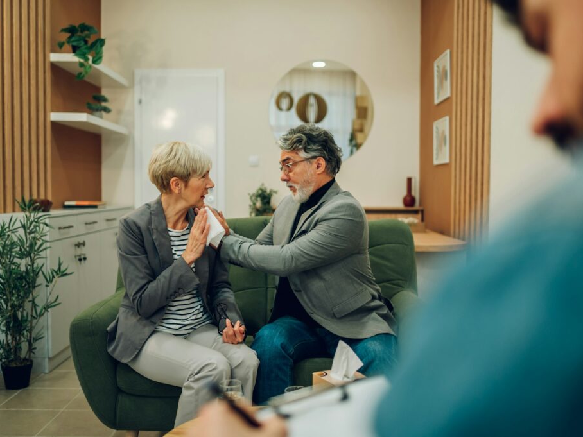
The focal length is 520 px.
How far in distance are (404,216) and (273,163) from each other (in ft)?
4.64

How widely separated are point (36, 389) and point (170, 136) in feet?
9.69

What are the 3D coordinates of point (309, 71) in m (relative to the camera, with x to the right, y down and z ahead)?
(0.18, -1.50, 5.24)

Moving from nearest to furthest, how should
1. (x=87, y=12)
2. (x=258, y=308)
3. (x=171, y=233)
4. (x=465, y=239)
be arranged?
(x=171, y=233)
(x=258, y=308)
(x=465, y=239)
(x=87, y=12)

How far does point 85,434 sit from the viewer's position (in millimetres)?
2444

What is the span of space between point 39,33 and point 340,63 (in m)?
2.77

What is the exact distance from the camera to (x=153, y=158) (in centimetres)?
215

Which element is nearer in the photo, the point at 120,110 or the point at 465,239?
the point at 465,239

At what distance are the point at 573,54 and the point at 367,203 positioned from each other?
200 inches

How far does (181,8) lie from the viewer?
5244mm

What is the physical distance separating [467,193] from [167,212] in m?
2.40

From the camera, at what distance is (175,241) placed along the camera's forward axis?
214cm

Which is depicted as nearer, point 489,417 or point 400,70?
point 489,417

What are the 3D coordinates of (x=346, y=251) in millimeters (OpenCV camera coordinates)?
(226, 138, 2124)

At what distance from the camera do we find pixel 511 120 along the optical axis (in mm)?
2640

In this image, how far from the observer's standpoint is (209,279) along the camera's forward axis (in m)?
2.27

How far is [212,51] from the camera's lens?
526cm

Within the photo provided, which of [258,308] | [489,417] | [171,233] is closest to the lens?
[489,417]

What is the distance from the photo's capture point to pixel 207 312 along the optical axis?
222 cm

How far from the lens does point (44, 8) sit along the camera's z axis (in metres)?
3.96

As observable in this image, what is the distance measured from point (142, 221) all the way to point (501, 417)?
1974mm

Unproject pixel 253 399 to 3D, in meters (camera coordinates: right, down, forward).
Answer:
(-0.15, 0.72, 2.06)

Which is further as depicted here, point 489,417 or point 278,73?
point 278,73
